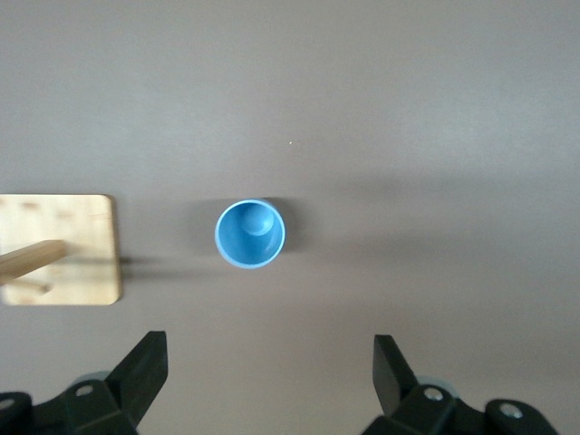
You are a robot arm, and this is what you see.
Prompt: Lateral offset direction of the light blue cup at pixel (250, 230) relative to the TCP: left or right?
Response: left

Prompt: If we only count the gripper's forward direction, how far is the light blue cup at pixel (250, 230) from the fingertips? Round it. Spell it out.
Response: thirty-three centimetres

